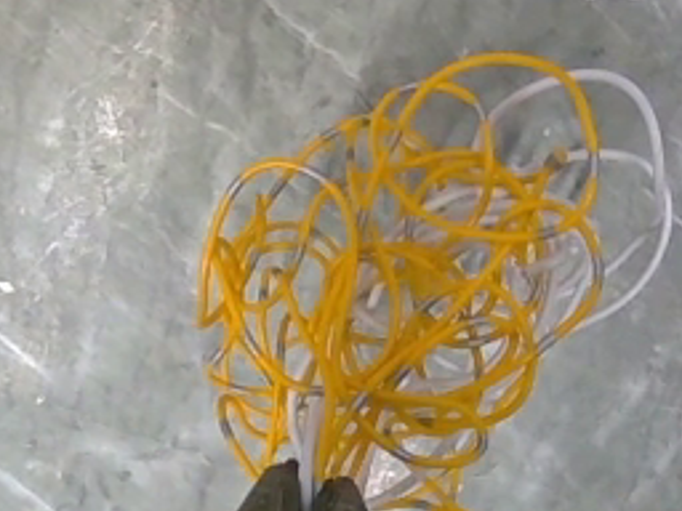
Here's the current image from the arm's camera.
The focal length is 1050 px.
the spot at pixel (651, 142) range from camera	10 inches
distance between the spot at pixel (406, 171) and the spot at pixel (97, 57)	3 inches
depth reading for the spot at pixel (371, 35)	9 inches
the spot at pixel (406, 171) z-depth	10 inches
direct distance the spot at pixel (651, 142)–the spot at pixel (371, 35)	3 inches
